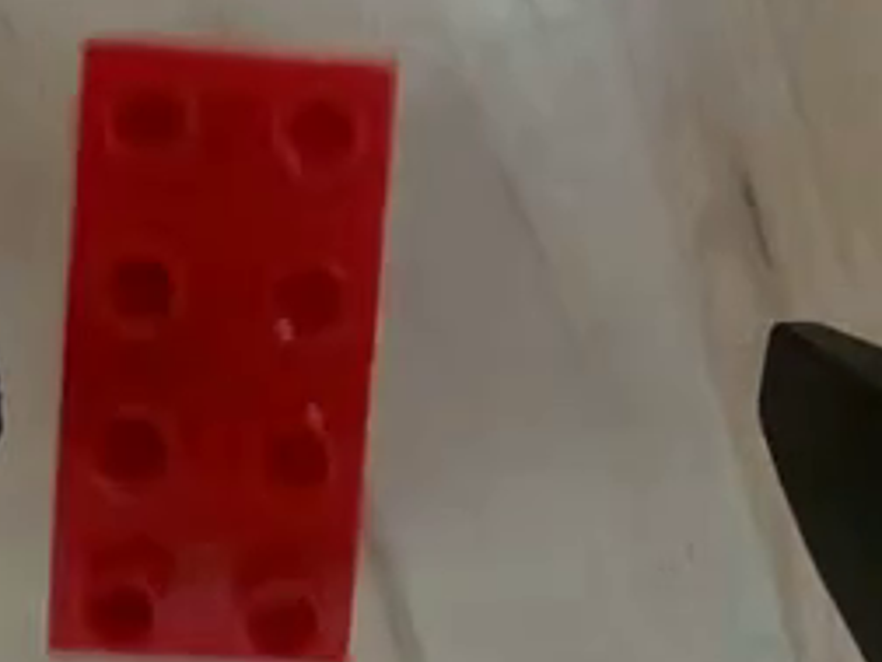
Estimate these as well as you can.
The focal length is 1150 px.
Query: Not the length, the width: how wide is the red brick (cm)?
Result: 3.0 cm
Query: How long is it, the red brick (cm)?
Result: 5.9 cm
